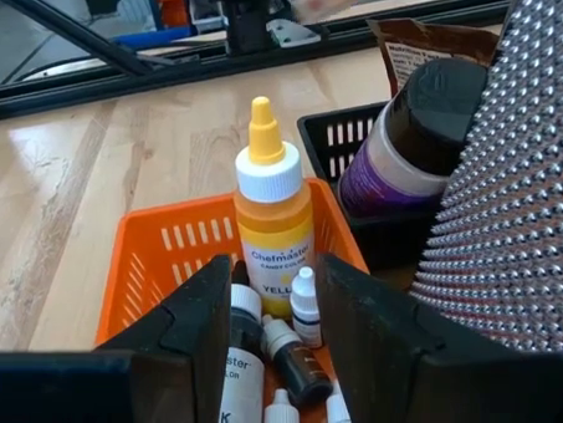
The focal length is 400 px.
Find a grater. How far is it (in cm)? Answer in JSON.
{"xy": [522, 273], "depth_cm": 10.6}
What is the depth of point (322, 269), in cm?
10.0
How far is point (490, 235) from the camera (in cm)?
11.6
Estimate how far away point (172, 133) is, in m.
0.41
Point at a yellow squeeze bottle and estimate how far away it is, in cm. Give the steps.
Location: (274, 193)
Edge pixels: (236, 211), (310, 203)
Size in pixels = sqrt((310 - 236)^2 + (211 - 203)^2) = 74 px
Physical size: about 3.2 cm
Distance from the camera = focal length * physical size / size in pixels = 400 * 3.2 / 74 = 17.3 cm
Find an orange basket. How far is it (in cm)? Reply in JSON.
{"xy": [172, 237], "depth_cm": 22.6}
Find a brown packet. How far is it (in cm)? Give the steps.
Location: (414, 42)
Edge pixels: (383, 57), (476, 28)
Size in pixels = sqrt((476 - 383)^2 + (57 - 28)^2) = 97 px
Physical size: about 5.0 cm
Distance from the camera = focal length * physical size / size in pixels = 400 * 5.0 / 97 = 20.6 cm
